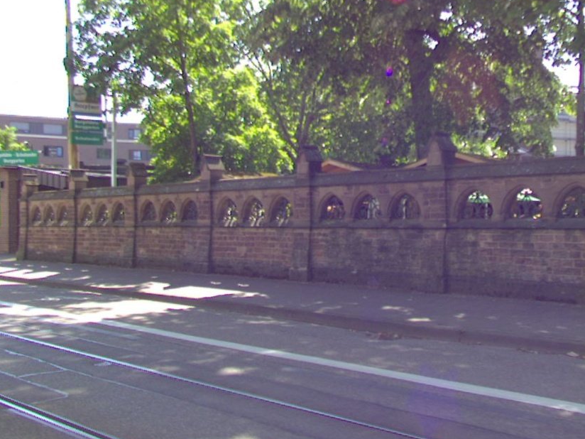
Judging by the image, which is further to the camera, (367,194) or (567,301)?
(367,194)

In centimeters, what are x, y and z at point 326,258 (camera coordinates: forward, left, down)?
(1468, -72, 79)

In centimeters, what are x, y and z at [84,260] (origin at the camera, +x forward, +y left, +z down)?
(2244, 624, 121)

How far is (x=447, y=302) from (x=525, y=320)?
2.10 m

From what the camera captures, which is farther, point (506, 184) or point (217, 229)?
point (217, 229)

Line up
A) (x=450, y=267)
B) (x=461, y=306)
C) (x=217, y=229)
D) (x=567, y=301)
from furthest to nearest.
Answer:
(x=217, y=229) → (x=450, y=267) → (x=461, y=306) → (x=567, y=301)

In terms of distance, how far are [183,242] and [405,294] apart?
734 centimetres

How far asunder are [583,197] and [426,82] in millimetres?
7557

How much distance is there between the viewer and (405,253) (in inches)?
518

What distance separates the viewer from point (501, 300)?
11579mm

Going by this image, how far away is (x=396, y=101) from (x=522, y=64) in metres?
3.99

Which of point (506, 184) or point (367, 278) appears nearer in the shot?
point (506, 184)

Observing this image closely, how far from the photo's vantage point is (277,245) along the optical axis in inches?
624

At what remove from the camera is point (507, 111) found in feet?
58.0

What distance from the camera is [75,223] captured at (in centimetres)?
2281

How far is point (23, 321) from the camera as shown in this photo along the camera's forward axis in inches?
470

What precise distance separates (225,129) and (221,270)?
21.1 feet

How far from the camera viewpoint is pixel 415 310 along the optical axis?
11410mm

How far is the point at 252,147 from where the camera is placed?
22980mm

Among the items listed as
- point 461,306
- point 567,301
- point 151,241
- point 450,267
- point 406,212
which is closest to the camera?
point 567,301

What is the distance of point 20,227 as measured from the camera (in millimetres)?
29315

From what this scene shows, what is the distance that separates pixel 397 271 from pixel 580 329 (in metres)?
4.66

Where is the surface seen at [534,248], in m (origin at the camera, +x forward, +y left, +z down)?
(11.19, -3.95, 0.46)
